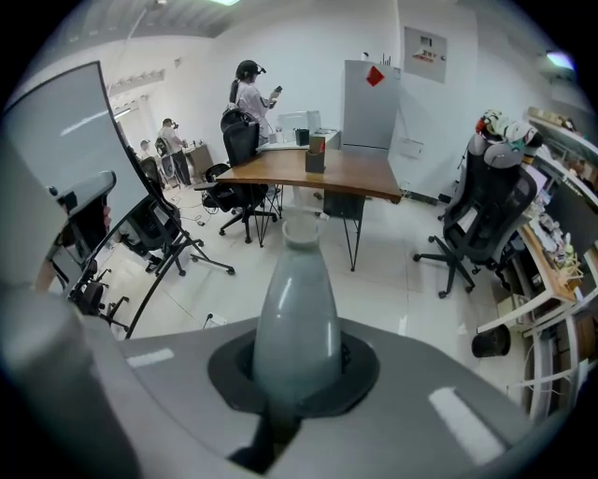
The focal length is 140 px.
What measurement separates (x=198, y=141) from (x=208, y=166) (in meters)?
0.617

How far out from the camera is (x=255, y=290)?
103.6 cm

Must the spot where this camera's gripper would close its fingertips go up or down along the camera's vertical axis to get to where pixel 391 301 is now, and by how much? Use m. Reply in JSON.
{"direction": "down", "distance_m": 0.402}

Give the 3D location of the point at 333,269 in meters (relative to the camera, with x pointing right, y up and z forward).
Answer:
(0.275, -0.239, 1.117)

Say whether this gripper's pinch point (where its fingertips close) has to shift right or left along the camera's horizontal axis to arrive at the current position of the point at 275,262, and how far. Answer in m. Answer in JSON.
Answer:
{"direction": "left", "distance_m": 0.202}

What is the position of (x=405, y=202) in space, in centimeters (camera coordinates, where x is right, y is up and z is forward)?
(152.2, 54.4, 169.3)

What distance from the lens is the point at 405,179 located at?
1590 millimetres

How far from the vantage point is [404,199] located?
68.45 inches

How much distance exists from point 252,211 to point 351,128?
4.523 ft

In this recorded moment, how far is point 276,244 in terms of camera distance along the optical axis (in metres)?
1.340

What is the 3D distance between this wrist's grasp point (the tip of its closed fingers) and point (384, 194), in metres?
0.581

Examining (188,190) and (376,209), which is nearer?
(376,209)

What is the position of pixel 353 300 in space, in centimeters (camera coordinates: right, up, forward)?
(39.2, -43.4, 93.5)

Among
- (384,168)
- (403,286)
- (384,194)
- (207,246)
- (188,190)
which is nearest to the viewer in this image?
(384,194)

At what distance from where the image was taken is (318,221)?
4.981 feet

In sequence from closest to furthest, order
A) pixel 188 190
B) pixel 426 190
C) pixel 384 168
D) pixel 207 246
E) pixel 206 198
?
pixel 384 168
pixel 206 198
pixel 207 246
pixel 426 190
pixel 188 190

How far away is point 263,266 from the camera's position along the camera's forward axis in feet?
3.884

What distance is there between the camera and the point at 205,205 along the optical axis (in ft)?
3.863

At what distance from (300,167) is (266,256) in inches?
32.25

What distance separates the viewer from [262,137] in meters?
1.251

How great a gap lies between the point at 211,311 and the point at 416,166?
274.2 cm

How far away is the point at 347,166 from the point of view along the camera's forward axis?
0.685 metres

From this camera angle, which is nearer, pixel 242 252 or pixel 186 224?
pixel 242 252

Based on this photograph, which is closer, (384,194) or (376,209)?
(384,194)

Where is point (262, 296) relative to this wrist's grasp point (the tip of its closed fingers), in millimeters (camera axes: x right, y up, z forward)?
(-274, -367, 900)

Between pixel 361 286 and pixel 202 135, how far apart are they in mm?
3823

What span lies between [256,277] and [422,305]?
1356mm
